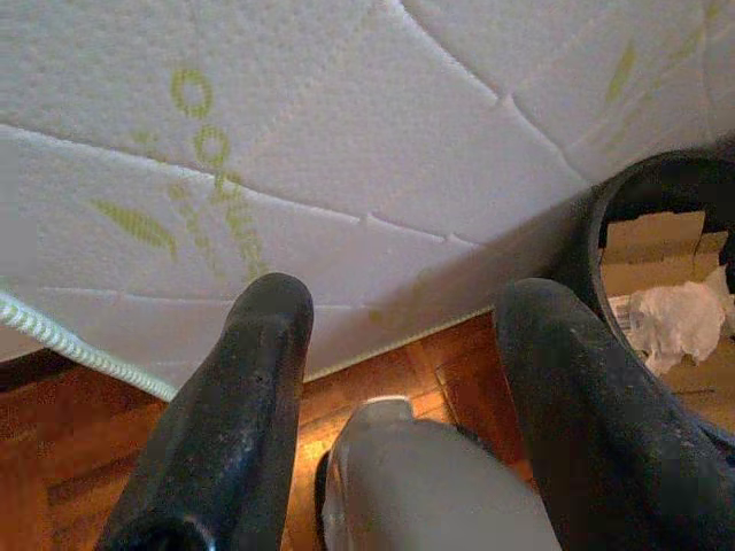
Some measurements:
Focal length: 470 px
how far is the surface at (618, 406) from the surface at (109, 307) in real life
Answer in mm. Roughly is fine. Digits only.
298
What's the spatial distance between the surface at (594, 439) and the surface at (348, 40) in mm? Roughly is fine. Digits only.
174
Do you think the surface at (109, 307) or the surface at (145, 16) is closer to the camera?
surface at (145, 16)
